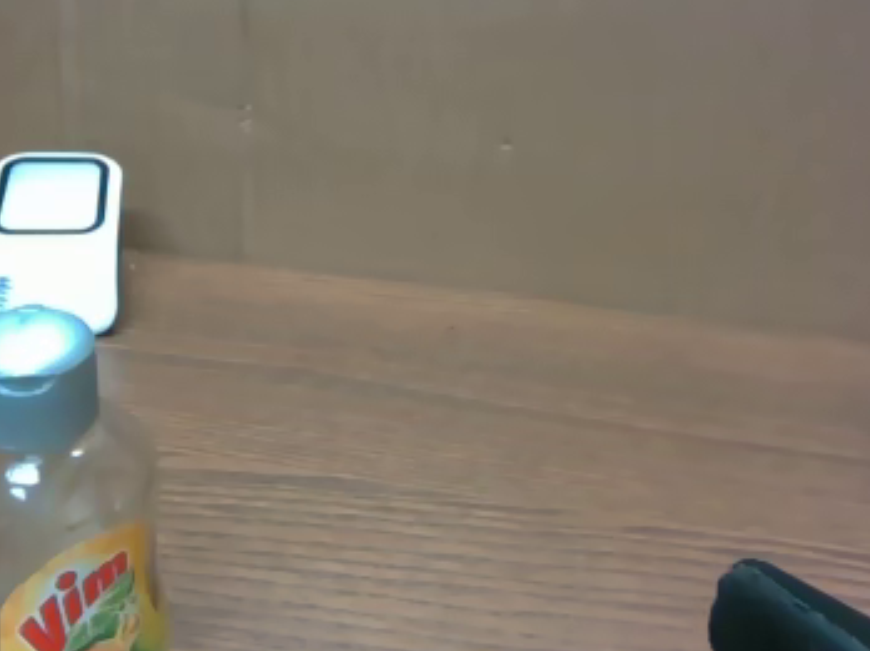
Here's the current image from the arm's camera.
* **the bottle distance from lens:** 20.5 cm.
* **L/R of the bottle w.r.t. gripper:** Left.
